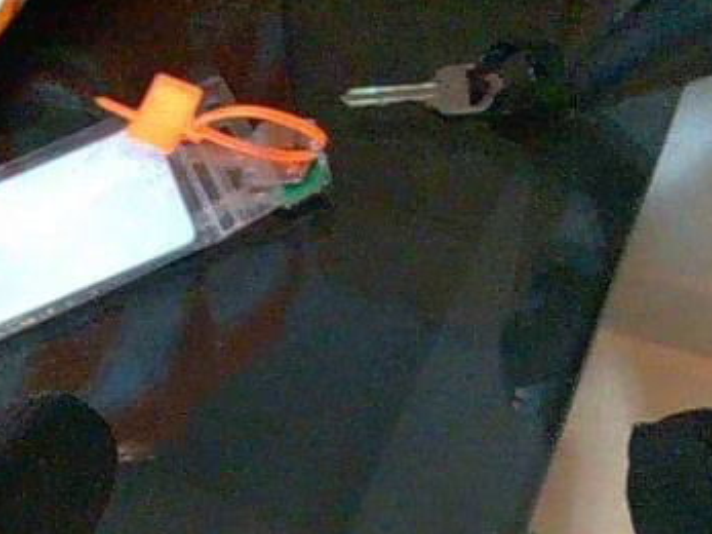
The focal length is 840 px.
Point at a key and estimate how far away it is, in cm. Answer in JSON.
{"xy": [446, 95], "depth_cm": 23.9}
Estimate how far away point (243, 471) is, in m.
0.196
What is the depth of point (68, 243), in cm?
24.1
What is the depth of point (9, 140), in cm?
26.7
